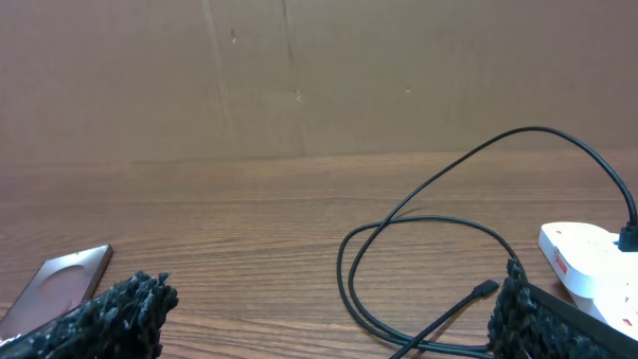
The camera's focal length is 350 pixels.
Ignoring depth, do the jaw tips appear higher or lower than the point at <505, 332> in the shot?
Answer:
higher
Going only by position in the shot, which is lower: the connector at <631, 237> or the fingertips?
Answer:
the fingertips
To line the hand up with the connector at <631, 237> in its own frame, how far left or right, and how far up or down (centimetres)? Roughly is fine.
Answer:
23 to the right and 9 down
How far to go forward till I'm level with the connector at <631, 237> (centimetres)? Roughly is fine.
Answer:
15
